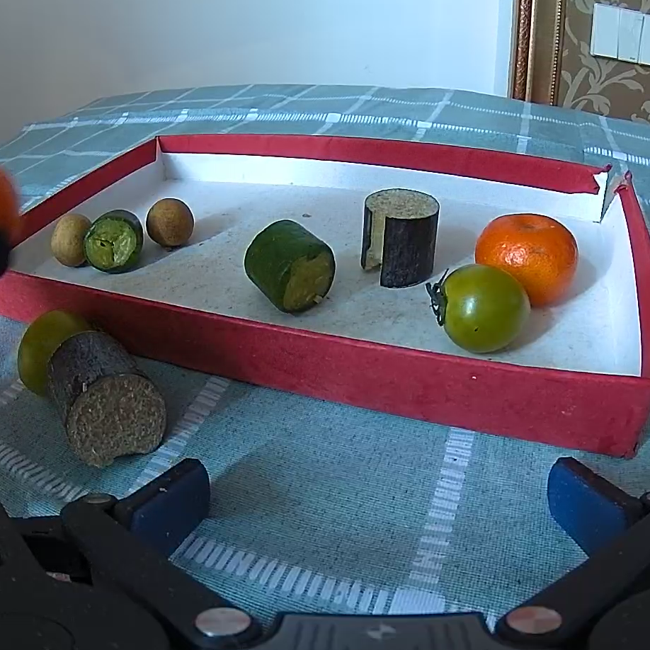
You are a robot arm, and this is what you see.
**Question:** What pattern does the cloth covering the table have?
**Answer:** It has a grid of pale, stitched-looking lines on a blue-green background.

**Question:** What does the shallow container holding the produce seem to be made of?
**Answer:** Cardboard, by the look of it

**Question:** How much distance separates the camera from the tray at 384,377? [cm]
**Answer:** 16.2 centimeters

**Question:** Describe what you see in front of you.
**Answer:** A shallow red box with a white interior sits on a table covered with a blue-green cloth, holding cut vegetable pieces, small round brown fruits, a green tomato and an orange citrus fruit. Another green round item and a dark-skinned cut piece lie outside the box on the cloth. My gripper's two fingers are visible at the bottom, and behind the table there is a pale wall and some patterned wallpaper.

